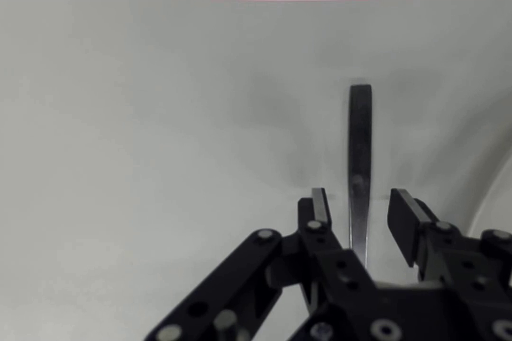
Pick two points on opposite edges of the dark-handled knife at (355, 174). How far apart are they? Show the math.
Real size ≈ 1.2 cm
Edges: (347, 174), (371, 175)
Size in pixels = sqrt((371 - 347)^2 + (175 - 174)^2) = 24 px
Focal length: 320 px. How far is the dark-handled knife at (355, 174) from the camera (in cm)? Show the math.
Distance = focal length * real size / size in pixels = 320 * 1.2 / 24 = 16.0 cm
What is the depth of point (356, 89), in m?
0.156
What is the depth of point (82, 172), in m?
0.171
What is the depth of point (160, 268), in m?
0.192
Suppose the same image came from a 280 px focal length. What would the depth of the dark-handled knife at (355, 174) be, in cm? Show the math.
Distance = focal length * real size / size in pixels = 280 * 1.2 / 24 = 14.0 cm
